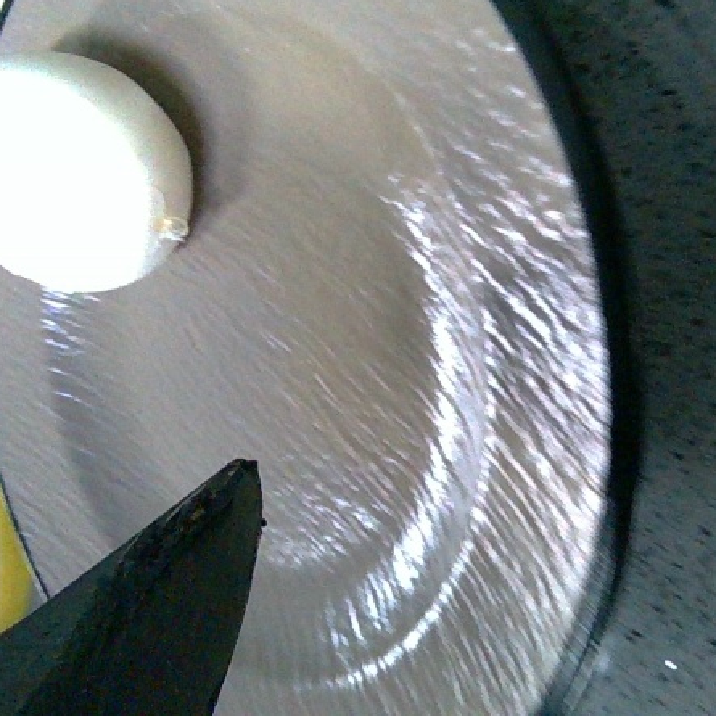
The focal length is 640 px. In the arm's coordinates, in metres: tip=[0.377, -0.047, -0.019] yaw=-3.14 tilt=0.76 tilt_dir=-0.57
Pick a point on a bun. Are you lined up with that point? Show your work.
Bun: at (65, 168)
Spot straight below the gripper: (529, 468)
Error right in the image ≈ -0.114 m
Error up in the image ≈ 0.053 m
Image right, in the arm's axes = (cos(yaw), sin(yaw)) = (cos(-3.14), sin(-3.14)) = (-1.000, -0.002)
Image up, in the arm's axes = (-sin(yaw), cos(yaw)) = (0.002, -1.000)
Move = error right · image right + error up · image up = -0.114 · (-1.000, -0.002) + 0.053 · (0.002, -1.000) = (0.114, -0.053) m
Target = tip + move = (0.377, -0.047) + (0.114, -0.053) = (0.491, -0.100) m
Distance to move = √(0.114² + (-0.053)²) = 0.126 m
Lined up (within 0.02 m)? 0.126 ≥ 0.02, so no
